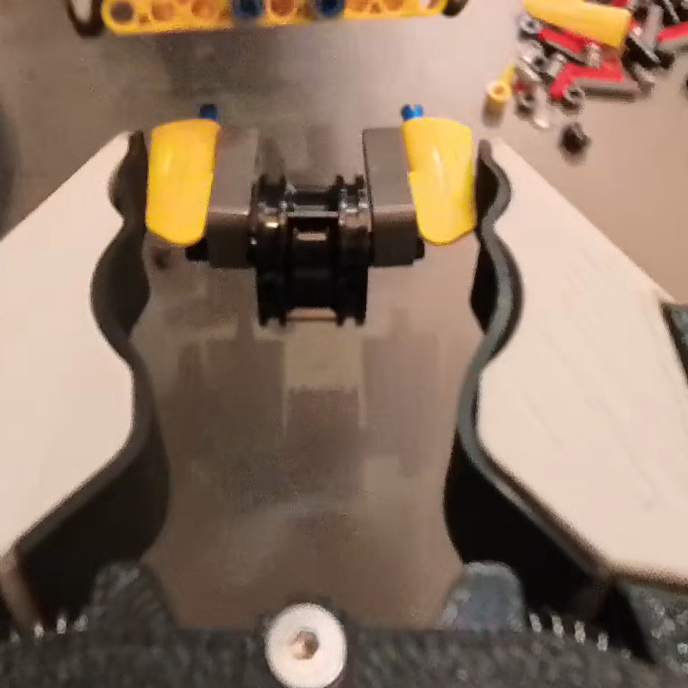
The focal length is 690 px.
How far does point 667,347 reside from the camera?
0.09 meters

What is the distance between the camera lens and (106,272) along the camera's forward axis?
9.6cm

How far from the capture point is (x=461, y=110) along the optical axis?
23.8 centimetres

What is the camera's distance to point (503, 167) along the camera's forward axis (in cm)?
11.9

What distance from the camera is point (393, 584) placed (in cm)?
19.9

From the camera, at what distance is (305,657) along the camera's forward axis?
61mm

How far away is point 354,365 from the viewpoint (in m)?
0.21

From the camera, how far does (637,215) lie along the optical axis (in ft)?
0.75

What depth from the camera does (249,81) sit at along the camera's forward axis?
241 millimetres
